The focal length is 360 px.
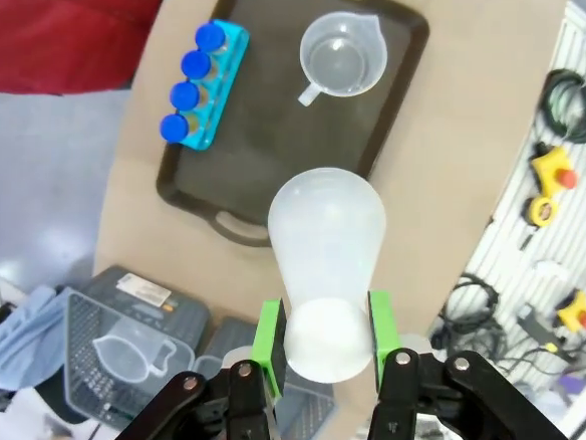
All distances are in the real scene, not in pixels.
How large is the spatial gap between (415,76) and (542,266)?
1.681ft

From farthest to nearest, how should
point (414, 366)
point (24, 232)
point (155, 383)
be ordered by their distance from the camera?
1. point (24, 232)
2. point (155, 383)
3. point (414, 366)

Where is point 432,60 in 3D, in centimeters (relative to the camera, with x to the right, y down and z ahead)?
(20.1, -22.8, 46.4)

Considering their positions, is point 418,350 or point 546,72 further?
point 546,72

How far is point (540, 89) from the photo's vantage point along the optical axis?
459 mm

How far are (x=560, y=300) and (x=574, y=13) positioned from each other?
26.22 inches

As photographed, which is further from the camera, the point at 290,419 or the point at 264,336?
the point at 290,419

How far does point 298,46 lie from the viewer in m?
0.468

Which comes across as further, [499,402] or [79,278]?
[79,278]

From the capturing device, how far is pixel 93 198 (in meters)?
1.538

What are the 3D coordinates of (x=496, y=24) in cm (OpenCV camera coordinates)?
(30.7, -29.5, 43.5)

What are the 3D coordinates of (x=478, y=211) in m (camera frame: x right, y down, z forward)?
(0.292, -0.013, 0.526)

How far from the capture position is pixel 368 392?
0.644 meters

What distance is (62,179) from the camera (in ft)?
4.989

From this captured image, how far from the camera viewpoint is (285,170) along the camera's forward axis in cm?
52.3

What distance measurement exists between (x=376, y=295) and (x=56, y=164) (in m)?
1.825

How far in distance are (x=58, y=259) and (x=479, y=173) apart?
6.370 feet

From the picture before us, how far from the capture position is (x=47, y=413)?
6.942ft

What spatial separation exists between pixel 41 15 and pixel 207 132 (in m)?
0.301

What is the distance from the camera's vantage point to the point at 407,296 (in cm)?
57.7

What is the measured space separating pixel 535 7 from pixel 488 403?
613 mm

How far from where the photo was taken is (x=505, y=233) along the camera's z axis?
67.0 cm

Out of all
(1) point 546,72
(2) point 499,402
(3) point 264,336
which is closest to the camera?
(2) point 499,402
